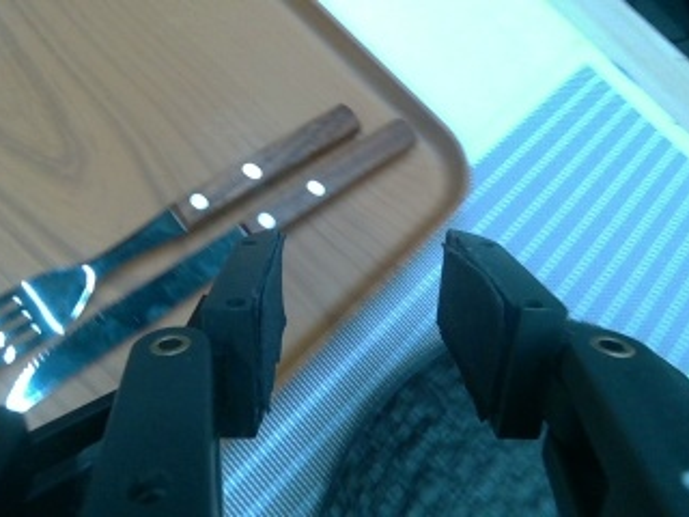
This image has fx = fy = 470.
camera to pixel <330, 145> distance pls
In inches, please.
8.7in
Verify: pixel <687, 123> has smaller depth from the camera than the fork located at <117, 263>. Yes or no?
No
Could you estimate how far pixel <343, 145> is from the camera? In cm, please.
22.7cm
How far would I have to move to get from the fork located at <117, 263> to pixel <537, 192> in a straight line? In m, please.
0.209m
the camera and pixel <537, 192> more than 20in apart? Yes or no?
No
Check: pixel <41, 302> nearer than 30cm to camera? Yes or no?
Yes
